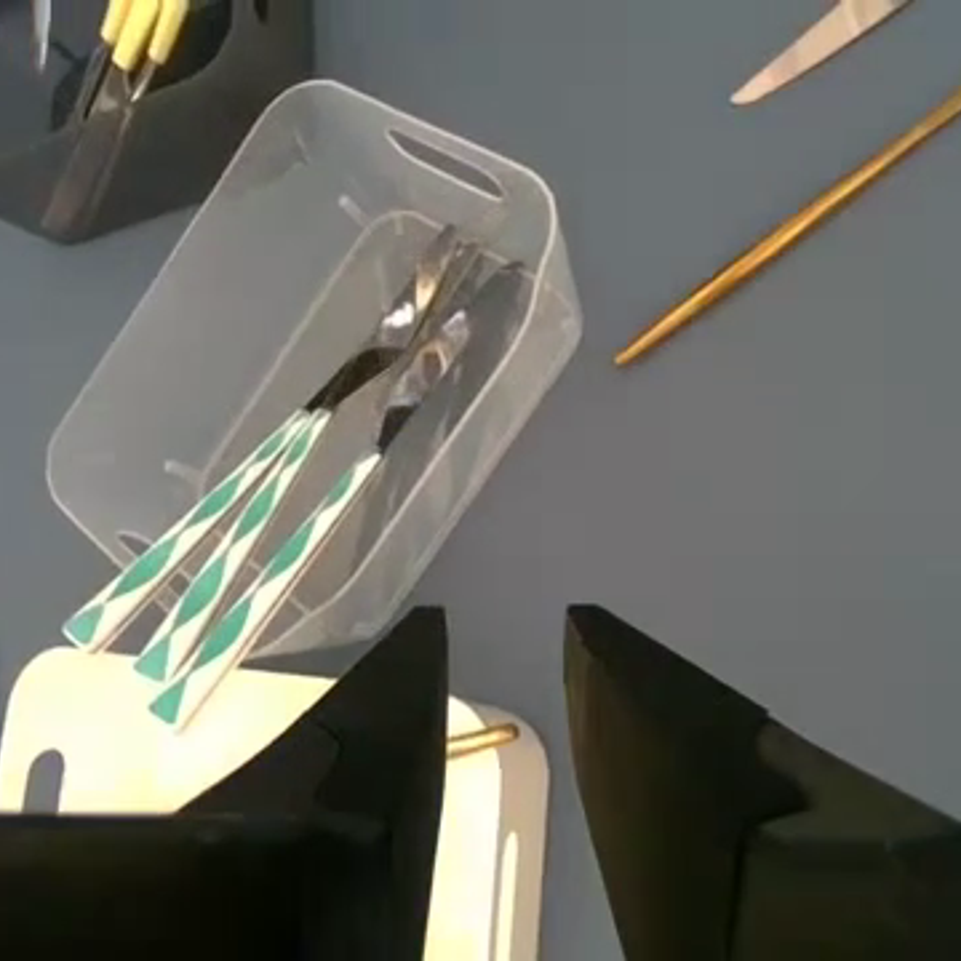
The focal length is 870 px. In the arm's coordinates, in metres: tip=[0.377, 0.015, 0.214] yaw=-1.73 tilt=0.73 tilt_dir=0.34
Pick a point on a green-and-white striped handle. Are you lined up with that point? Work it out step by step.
Green-and-white striped handle: pixel (233, 639)
Spot straight below the gripper: (700, 703)
Offset right in the image ~ -0.134 m
Offset up in the image ~ 0.020 m
Image right, in the arm's axes = (cos(yaw), sin(yaw)) = (cos(-1.73), sin(-1.73)) = (-0.159, -0.987)
Image up, in the arm's axes = (-sin(yaw), cos(yaw)) = (0.987, -0.159)
Move = offset right * image right + offset up * image up = -0.134 * (-0.159, -0.987) + 0.020 * (0.987, -0.159) = (0.041, 0.129) m
Target = tip + move = (0.377, 0.015) + (0.041, 0.129) = (0.418, 0.144) m
Length of the move = sqrt(0.041**2 + 0.129**2) = 0.135 m
Lined up (within 0.02 m)? 0.135 >= 0.02, so no
